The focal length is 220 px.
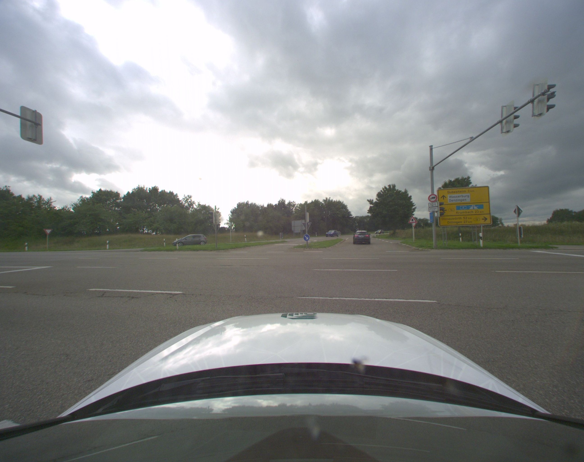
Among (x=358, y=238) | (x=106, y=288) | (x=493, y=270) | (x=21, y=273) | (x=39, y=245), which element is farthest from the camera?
(x=39, y=245)

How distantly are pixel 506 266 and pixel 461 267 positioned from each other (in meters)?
1.73

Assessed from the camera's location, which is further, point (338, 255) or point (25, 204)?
point (25, 204)

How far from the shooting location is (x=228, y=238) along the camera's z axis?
39735 mm

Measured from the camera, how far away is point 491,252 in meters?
12.8

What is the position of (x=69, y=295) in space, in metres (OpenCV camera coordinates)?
(-5.80, 1.67, 5.60)

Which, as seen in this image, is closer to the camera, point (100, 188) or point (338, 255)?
point (338, 255)

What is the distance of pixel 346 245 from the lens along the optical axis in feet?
71.8

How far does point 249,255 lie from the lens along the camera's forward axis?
1460cm

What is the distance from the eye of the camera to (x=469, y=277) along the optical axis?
6476mm

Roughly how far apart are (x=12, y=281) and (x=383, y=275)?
12.9 meters

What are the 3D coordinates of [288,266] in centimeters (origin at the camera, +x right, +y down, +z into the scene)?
(-31, 155, 947)

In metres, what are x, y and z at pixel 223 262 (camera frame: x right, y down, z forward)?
(-3.70, 1.67, 11.14)

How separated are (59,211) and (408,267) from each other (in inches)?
2266

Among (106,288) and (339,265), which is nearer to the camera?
(106,288)

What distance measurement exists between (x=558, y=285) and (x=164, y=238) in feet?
136

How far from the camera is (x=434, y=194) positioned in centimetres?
1597

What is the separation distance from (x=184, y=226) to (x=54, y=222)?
19.0 meters

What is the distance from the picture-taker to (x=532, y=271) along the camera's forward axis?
7.20m

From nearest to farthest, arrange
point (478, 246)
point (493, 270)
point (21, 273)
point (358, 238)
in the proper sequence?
point (493, 270)
point (21, 273)
point (478, 246)
point (358, 238)

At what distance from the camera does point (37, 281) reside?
765cm

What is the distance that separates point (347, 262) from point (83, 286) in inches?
375

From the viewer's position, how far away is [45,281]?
25.0 ft
